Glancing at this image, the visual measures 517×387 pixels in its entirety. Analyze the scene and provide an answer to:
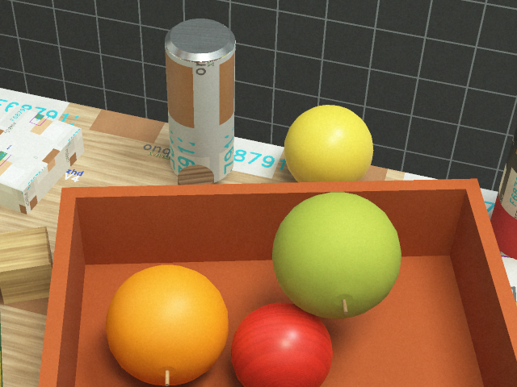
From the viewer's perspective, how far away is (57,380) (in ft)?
1.946

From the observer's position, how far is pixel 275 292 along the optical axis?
28.96 inches

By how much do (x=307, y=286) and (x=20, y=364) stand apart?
218 mm

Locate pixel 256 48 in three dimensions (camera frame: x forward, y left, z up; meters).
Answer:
(1.180, 0.002, 0.172)

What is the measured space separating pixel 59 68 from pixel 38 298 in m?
0.617

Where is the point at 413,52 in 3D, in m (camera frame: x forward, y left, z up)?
(1.122, -0.175, 0.159)

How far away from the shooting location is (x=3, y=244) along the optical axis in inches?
28.26

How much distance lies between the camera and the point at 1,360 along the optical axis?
27.00 inches

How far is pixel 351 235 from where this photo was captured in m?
0.608

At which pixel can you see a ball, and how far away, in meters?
(328, 146), 0.767 meters

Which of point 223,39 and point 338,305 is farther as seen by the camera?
point 223,39

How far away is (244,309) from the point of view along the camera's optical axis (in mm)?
723

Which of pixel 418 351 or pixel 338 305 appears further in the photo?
pixel 418 351

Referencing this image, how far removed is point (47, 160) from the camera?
79.8 centimetres

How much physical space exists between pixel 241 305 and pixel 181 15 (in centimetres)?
54.4

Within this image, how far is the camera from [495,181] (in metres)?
1.218

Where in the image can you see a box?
(34, 156)

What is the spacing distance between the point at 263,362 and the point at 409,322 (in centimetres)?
14.2

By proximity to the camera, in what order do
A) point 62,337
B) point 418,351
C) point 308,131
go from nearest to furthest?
1. point 62,337
2. point 418,351
3. point 308,131
